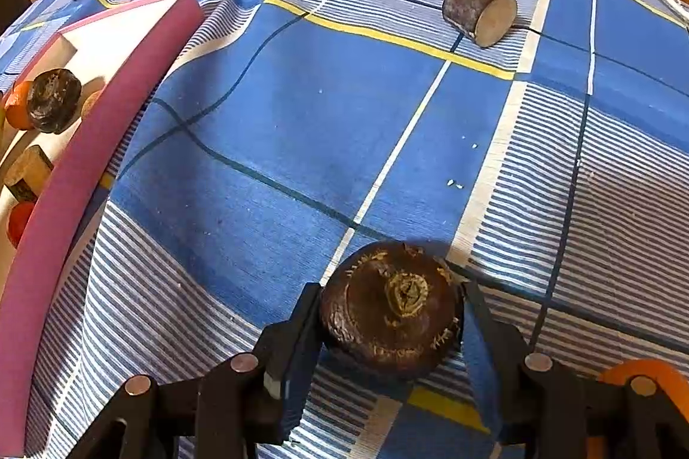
(1) Versus the orange disc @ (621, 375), is the dark brown fruit @ (392, 307) further right or further left in the image? Format: JSON
Solution: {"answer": "left"}
(2) Would the dark brown fruit @ (392, 307) turn out narrow enough for fingers spreading to 2.4cm? Format: JSON
Solution: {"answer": false}
